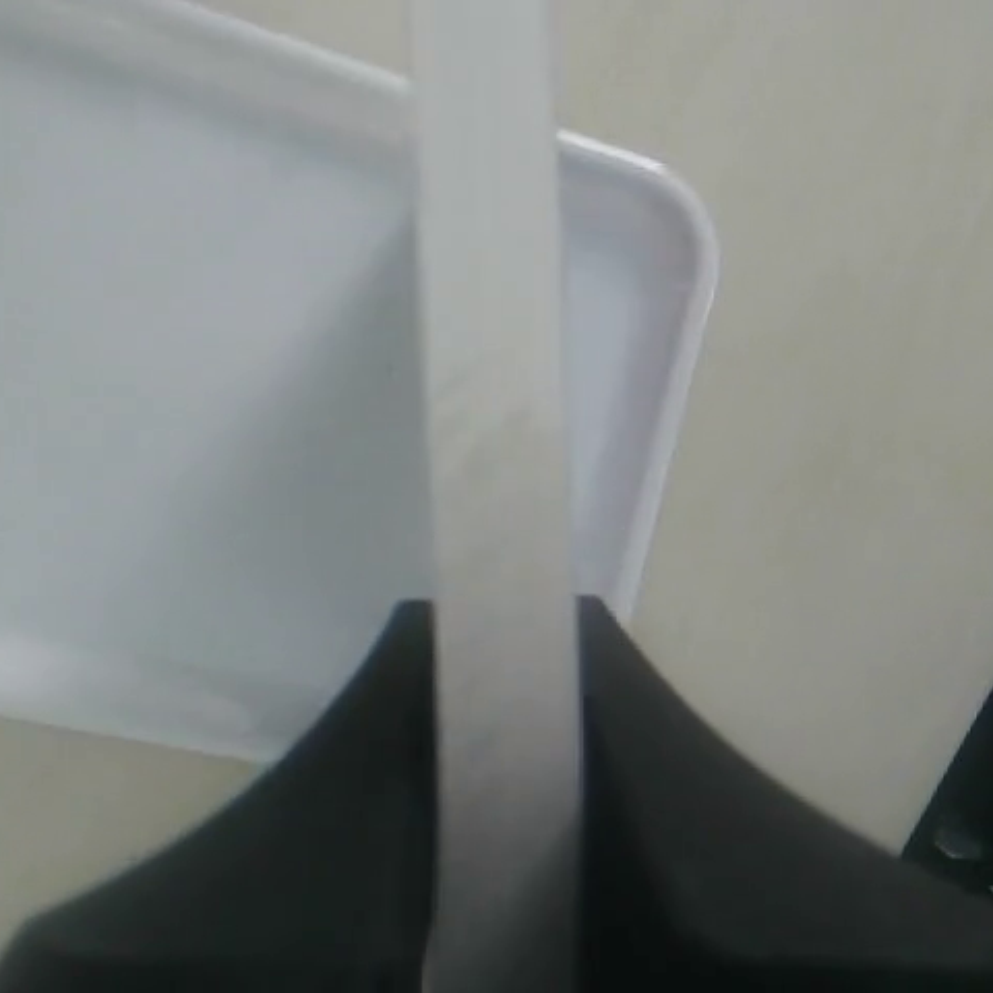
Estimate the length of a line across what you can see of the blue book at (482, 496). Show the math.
Actual size ≈ 1.3 cm
Opposite edges: (431, 497), (567, 495)
Size in pixels = √((567 − 431)² + (497 − 495)²) = 136 px
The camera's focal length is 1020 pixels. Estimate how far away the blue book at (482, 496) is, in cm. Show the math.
Depth = focal length × actual size / size in pixels = 1020 × 1.3 / 136 = 9.8 cm
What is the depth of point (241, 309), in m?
0.288
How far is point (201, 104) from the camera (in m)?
0.285
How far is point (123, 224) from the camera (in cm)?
28.3
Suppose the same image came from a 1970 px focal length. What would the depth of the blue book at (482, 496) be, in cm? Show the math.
Depth = focal length × actual size / size in pixels = 1970 × 1.3 / 136 = 18.8 cm
